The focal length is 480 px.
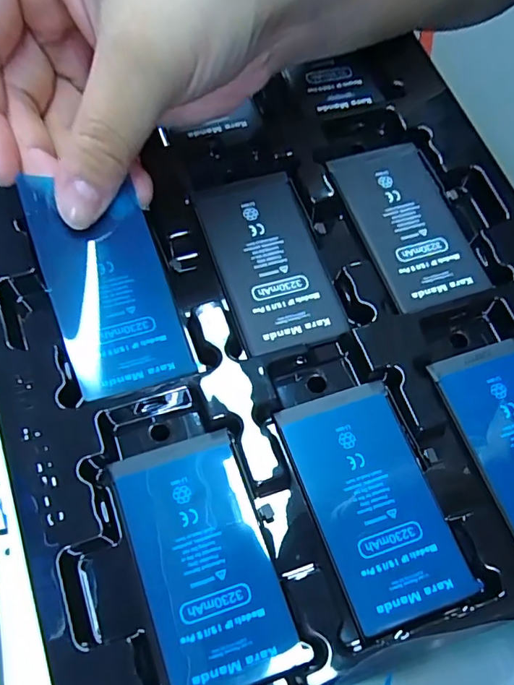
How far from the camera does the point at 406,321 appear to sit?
19.2 cm

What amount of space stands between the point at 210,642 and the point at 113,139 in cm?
16.6

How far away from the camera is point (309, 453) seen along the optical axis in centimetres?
16.7

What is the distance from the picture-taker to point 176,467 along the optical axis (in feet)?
0.539

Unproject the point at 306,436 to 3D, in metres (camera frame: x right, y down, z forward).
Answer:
(0.018, 0.038, 0.171)

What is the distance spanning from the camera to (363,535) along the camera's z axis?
0.488 ft

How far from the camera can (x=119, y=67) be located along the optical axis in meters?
0.180

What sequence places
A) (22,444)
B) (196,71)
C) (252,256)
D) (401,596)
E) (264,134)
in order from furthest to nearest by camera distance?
(264,134) > (252,256) > (196,71) > (22,444) > (401,596)

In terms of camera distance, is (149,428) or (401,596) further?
(149,428)

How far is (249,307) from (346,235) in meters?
0.060

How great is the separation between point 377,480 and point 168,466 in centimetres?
7.5

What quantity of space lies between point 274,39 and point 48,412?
16.0 centimetres

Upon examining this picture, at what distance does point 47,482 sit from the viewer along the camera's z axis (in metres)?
0.156

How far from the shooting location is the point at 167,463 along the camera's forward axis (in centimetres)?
16.5

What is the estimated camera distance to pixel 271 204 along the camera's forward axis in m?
0.231

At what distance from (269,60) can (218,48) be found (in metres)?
0.039

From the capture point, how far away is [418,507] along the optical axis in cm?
15.4

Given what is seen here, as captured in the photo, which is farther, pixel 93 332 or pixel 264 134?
pixel 264 134

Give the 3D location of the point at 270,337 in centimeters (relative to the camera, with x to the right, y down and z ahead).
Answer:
(0.6, 0.4, 19.4)

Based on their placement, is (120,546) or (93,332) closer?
(120,546)

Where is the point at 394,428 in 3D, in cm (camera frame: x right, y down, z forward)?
(5.2, 3.6, 17.2)

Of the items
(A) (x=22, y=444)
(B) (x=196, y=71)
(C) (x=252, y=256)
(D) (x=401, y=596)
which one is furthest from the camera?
(C) (x=252, y=256)

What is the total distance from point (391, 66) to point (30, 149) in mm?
174
